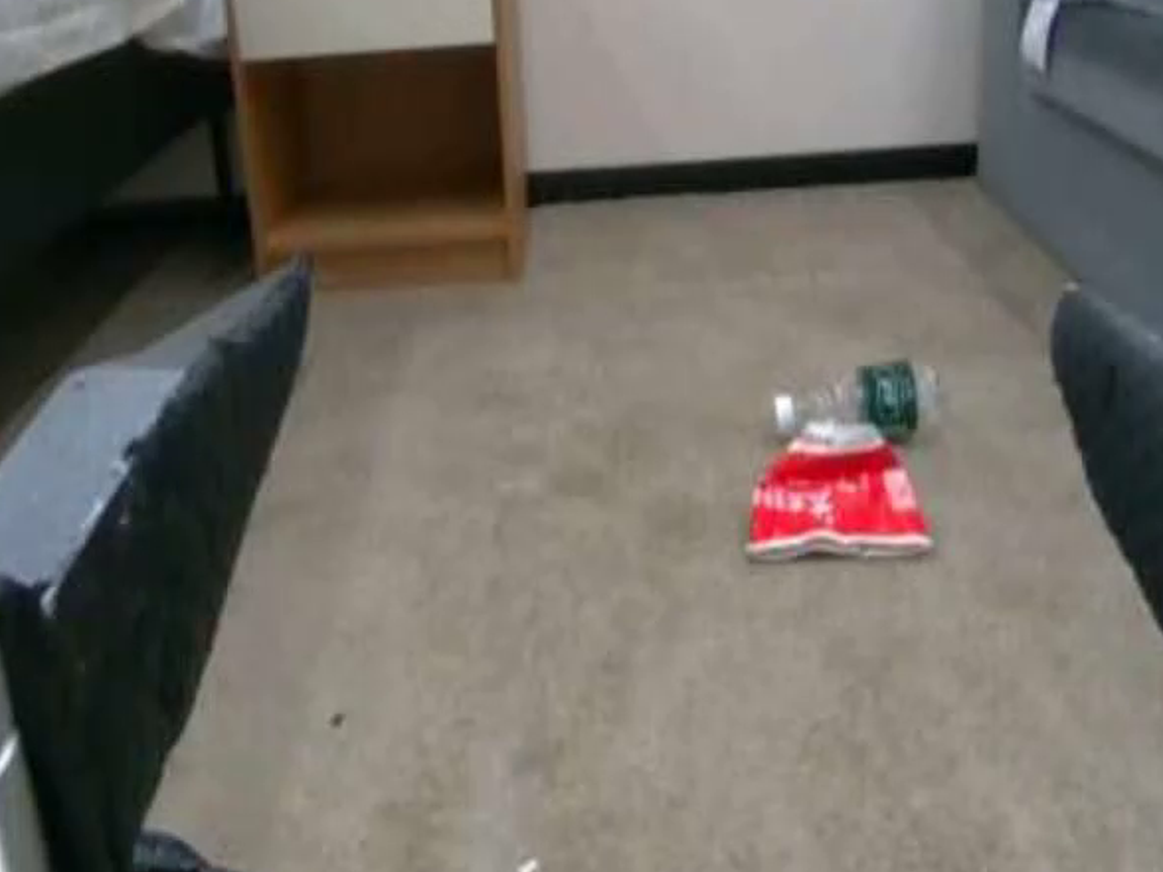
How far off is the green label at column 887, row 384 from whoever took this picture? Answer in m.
1.039 meters from the camera.
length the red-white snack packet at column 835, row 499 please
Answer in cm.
It measures roughly 15.4 centimeters.
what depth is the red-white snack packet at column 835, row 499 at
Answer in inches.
Roughly 36.4 inches from the viewpoint.
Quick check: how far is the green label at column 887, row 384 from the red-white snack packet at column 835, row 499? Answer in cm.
About 16.0 centimeters apart.
